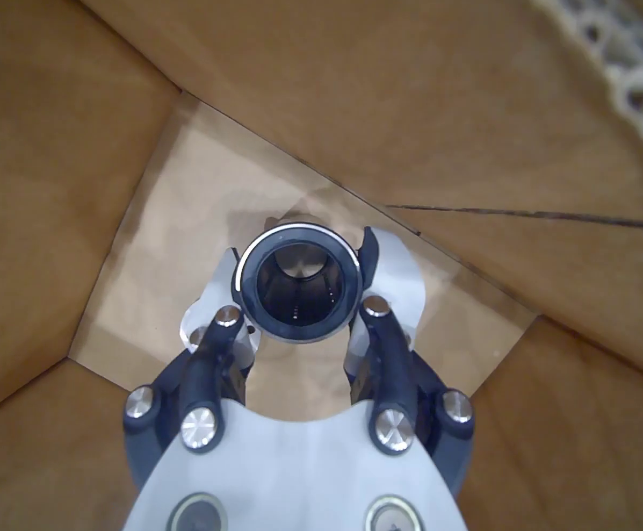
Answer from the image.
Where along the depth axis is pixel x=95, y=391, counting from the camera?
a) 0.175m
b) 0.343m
a
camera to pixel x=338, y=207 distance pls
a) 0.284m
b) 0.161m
b
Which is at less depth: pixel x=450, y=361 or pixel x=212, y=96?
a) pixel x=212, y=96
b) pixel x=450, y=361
a
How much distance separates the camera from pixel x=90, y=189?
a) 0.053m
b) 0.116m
b
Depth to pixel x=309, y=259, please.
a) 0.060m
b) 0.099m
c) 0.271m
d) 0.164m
d
